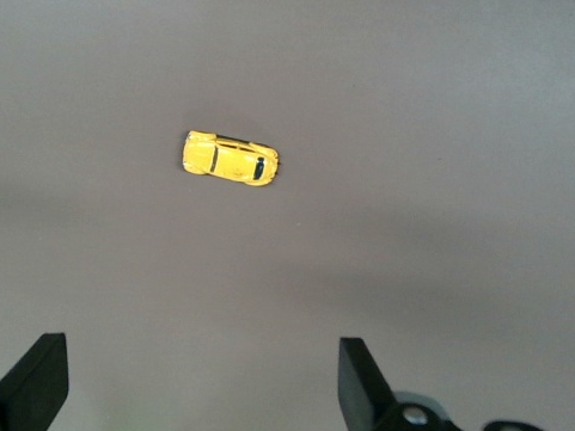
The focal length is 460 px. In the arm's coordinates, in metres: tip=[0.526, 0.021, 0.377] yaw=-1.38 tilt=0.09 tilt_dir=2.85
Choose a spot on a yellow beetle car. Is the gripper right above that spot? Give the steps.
Yellow beetle car: pixel (251, 164)
Spot straight below the gripper: (238, 170)
Gap right in the picture: about 0.014 m
Gap up in the picture: about 0.006 m
Picture right, in the arm's axes = (cos(yaw), sin(yaw)) = (cos(-1.38), sin(-1.38)) = (0.190, -0.982)
Picture up, in the arm's axes = (-sin(yaw), cos(yaw)) = (0.982, 0.190)
Move = gap right * picture right + gap up * picture up = 0.014 * (0.190, -0.982) + 0.006 * (0.982, 0.190) = (0.009, -0.013) m
Goal = tip + move = (0.526, 0.021) + (0.009, -0.013) = (0.535, 0.008) m
Length of the move = sqrt(0.009^2 + (-0.013)^2) = 0.016 m
Lined up (within 0.02 m)? 0.016 < 0.02, so yes
